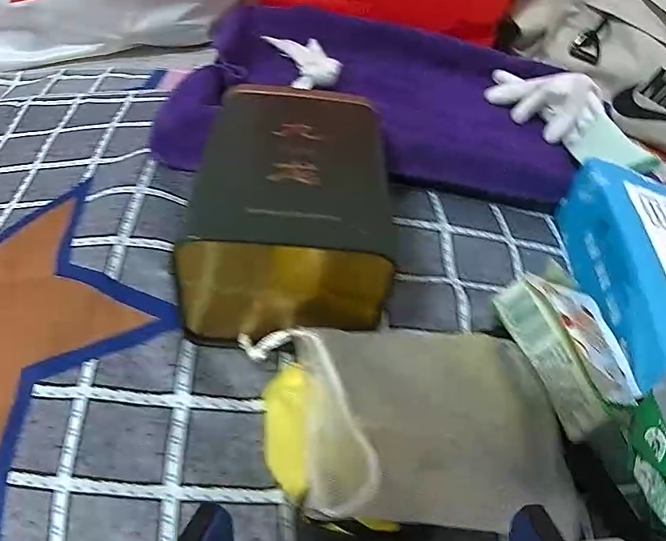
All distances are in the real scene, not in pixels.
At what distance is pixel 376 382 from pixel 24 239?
200 millimetres

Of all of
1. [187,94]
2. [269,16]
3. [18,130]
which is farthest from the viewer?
[269,16]

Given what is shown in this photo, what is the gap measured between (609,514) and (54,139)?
0.386 m

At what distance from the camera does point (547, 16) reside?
0.431 metres

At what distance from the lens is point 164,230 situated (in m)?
0.238

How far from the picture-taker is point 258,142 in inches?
7.94

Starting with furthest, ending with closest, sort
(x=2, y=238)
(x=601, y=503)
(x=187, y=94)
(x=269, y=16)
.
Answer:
(x=269, y=16) → (x=187, y=94) → (x=2, y=238) → (x=601, y=503)

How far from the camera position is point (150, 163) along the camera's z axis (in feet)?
0.888

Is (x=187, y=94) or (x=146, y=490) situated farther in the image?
(x=187, y=94)

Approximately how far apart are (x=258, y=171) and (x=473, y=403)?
0.118 meters

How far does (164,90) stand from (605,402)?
0.347 meters

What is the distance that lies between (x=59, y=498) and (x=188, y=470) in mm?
52

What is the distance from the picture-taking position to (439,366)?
0.574ft

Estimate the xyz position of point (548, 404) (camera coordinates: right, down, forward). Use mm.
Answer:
(86, 51, 178)

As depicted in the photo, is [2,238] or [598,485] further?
[2,238]

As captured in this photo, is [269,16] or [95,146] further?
[269,16]

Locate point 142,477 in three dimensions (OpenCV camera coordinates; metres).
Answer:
(-0.071, 0.071, 0.158)

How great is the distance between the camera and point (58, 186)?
0.259m

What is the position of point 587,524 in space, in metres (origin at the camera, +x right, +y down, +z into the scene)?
(0.109, 0.104, 0.168)

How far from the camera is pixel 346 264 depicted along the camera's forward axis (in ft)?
0.561

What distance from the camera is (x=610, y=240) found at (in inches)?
9.45

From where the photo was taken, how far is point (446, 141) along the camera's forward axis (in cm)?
28.3

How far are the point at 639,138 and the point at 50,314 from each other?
0.575m
